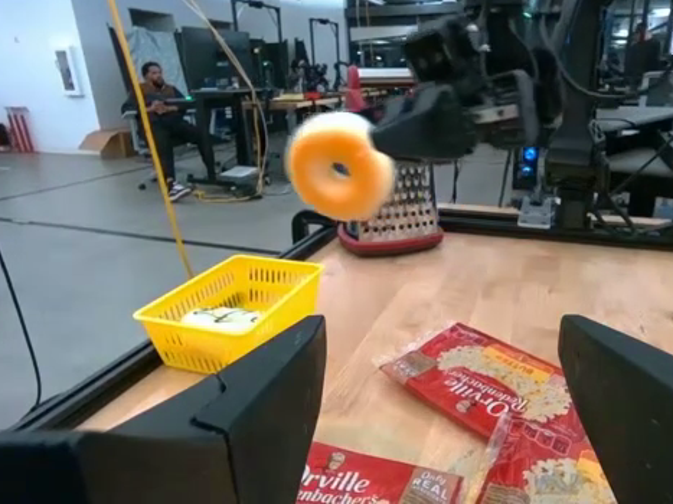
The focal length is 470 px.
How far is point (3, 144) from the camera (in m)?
5.516
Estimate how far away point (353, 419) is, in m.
0.351
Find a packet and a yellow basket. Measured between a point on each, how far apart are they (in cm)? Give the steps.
Packet: pixel (483, 380), depth ~ 37.0 cm
Yellow basket: pixel (261, 285), depth ~ 51.6 cm
Difference in the image plane ~ 22.8 cm
Depth difference = 51.6 - 37.0 = 14.6 cm
Total distance = sqrt(difference in the image plane**2 + depth difference**2) = sqrt(22.8**2 + 14.6**2) = 27.1 cm
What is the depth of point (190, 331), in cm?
37.7
